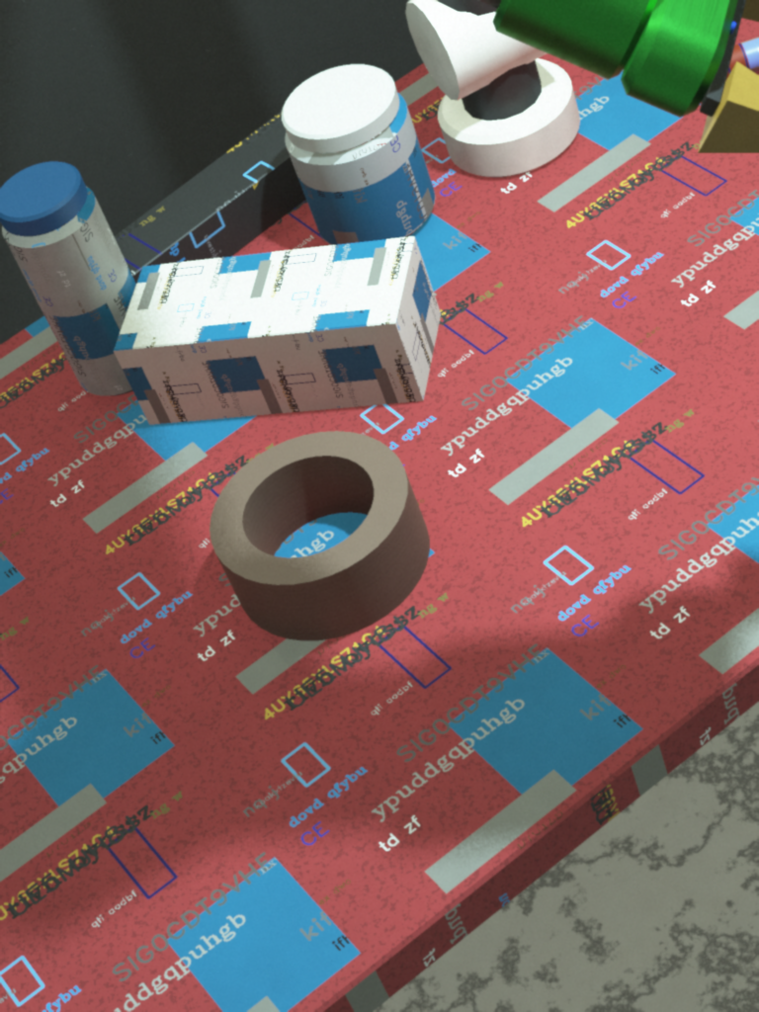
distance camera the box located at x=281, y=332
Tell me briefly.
I'd say 1.24m.
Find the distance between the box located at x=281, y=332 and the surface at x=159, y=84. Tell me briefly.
About 0.57m.
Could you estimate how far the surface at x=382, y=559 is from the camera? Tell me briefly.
It's about 1.13m away.
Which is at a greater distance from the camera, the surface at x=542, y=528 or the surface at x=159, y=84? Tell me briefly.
I'd go with the surface at x=159, y=84.
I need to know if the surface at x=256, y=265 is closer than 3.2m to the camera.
yes
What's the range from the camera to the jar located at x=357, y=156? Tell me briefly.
Looks like 1.32m.
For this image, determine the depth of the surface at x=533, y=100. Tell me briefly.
It's about 1.38m away.
